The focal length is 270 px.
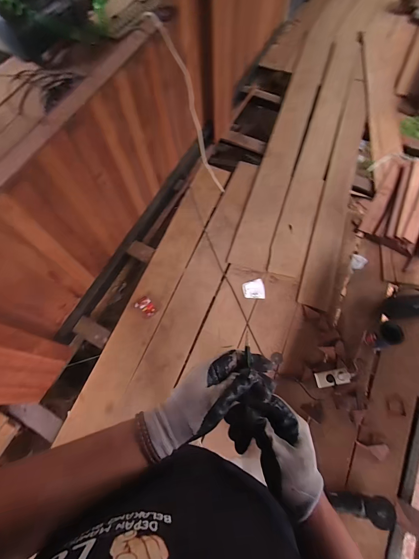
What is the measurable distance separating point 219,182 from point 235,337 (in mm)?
928

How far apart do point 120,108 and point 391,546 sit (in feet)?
6.445

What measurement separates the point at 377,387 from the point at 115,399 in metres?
1.178

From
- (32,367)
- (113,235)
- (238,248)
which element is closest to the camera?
(32,367)

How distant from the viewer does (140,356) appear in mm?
1284

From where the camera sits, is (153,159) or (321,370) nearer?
(321,370)

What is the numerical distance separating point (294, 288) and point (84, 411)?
45.37 inches

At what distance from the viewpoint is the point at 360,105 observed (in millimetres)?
1859

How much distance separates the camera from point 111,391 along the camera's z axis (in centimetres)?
126.3

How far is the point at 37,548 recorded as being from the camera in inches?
10.59

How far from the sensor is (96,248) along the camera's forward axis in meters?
1.254

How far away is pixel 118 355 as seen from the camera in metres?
1.293

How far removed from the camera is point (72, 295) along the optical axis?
3.952ft

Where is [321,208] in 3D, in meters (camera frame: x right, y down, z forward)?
(0.646, -0.408, 1.583)

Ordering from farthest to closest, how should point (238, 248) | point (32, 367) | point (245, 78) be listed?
point (245, 78) → point (238, 248) → point (32, 367)

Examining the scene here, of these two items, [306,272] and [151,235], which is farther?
[151,235]

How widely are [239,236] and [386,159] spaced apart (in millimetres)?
1055

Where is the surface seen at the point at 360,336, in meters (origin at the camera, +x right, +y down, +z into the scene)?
(0.702, 0.264, 1.274)

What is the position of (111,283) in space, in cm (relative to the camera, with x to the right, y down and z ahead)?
(-54.0, 2.2, 151.0)

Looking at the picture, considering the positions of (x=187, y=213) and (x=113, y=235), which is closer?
(x=113, y=235)

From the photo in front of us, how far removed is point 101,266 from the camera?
4.443 feet

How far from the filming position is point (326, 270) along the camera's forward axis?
1429 millimetres

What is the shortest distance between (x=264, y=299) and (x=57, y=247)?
0.946 m
